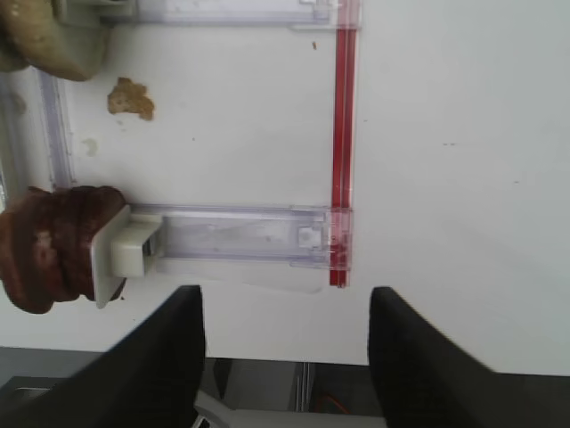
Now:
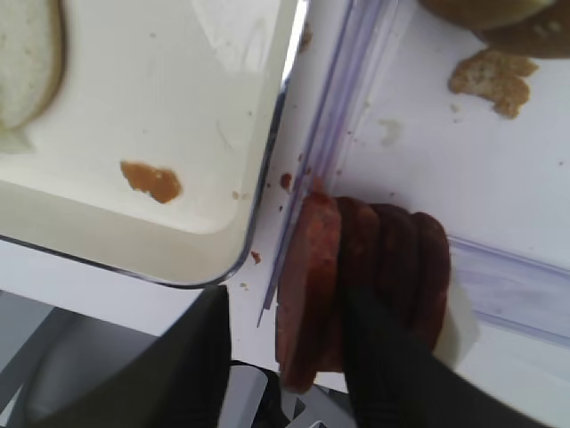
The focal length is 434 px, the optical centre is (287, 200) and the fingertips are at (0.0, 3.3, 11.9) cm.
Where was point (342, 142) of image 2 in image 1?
[67, 161]
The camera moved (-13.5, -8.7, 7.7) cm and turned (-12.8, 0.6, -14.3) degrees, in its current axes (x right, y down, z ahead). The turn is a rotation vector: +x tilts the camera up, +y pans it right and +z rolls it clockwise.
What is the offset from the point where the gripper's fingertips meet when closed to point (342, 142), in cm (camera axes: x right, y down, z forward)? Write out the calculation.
Match in image 1: (67, 161)
Lens distortion: small
Without the rotation = (67, 161) rotated by (12.8, -0.6, 14.3) degrees = (78, 1)
Disparity in x = 78 - 342 = -264 px
Pixels from centre = 78 - 287 = -209 px
Depth = (focal length · move right - pixels from centre · move ahead) / disparity = (434 · (-13.5) - (-209) · 7.7) / (-264) = (-5859 - (-1609.3)) / (-264) = -4249.7 / (-264) = 16.1 cm
Right of the camera = (x - centre x) · depth / focal length = (342 - 287) · 16.1 / 434 = 2.0 cm
Down from the camera = (y - centre y) · depth / focal length = (142 - 200) · 16.1 / 434 = -2.2 cm
Offset = (right, down, depth) - fingertips = (2.0, -2.2, 16.1) - (0.0, 3.3, 11.9) = (2.0, -5.5, 4.2) cm
Would the fingertips close on that exact spot? no
